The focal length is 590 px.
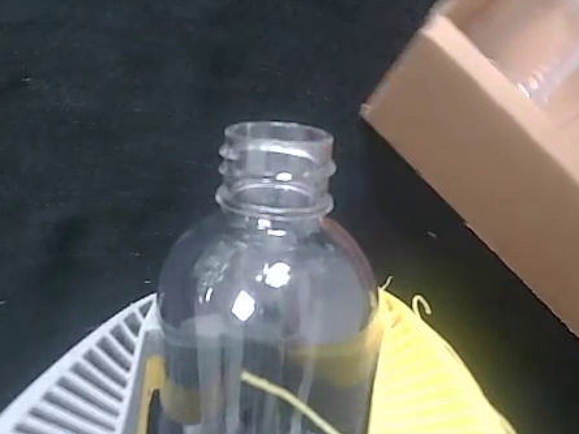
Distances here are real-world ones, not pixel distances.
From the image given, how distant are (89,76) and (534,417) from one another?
18.1 cm

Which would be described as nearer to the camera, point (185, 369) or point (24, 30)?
point (185, 369)

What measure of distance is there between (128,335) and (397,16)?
6.32 inches

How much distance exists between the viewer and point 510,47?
8.81 inches

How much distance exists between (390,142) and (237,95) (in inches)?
2.15

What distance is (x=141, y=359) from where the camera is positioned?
106mm

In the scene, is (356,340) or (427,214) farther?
(427,214)

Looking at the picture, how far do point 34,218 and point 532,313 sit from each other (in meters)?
0.16

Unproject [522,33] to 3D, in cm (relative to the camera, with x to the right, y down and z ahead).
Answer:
(8.6, -6.8, 22.7)

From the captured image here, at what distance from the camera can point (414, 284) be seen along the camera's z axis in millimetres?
197

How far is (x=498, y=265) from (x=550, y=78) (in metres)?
0.07

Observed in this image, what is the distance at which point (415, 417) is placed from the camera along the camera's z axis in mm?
96

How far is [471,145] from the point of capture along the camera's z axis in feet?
0.59

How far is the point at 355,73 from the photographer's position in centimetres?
21.0

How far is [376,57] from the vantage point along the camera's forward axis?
0.21 meters

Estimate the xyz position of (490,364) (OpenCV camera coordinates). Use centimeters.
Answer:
(6.5, 4.8, 19.7)

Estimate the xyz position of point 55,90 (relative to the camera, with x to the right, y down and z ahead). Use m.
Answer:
(-0.075, -0.041, 0.187)

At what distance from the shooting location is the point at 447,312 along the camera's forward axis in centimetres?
19.9

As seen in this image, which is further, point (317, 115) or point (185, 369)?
point (317, 115)

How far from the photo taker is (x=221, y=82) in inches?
7.82
